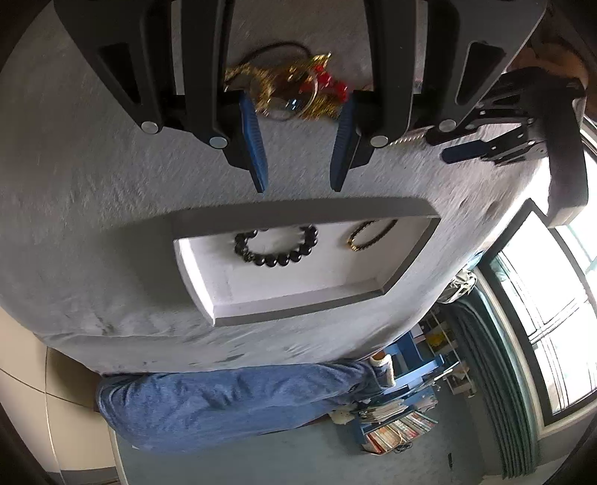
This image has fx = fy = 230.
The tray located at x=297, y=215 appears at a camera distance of 200 millimetres.
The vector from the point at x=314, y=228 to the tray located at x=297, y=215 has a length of 48 millimetres.
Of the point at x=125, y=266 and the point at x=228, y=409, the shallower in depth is the point at x=125, y=266.
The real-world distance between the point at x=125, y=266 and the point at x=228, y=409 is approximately 878 millimetres.
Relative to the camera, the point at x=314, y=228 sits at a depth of 245 millimetres.
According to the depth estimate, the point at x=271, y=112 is 149 millimetres from the camera.
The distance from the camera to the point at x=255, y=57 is 112 millimetres.
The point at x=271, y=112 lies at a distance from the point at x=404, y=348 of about 2143 millimetres.
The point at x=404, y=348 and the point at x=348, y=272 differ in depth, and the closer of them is the point at x=348, y=272.
